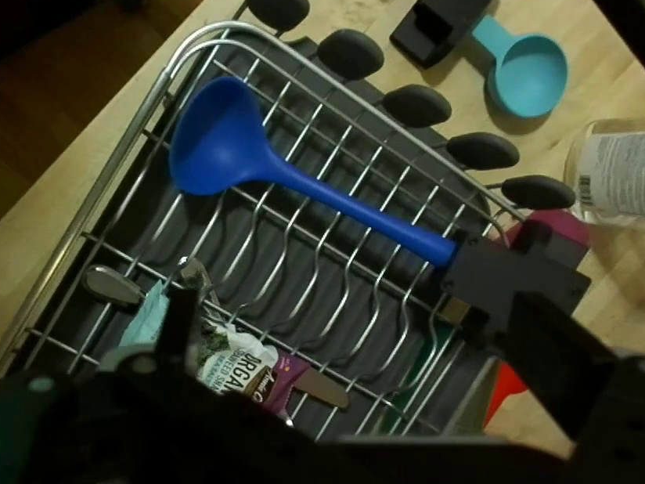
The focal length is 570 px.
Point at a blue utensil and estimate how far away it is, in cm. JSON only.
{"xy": [529, 74], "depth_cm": 53.0}
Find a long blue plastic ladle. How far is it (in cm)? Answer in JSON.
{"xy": [223, 157], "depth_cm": 43.5}
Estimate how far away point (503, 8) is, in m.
0.533
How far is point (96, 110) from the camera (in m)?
1.434
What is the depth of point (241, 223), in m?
0.485
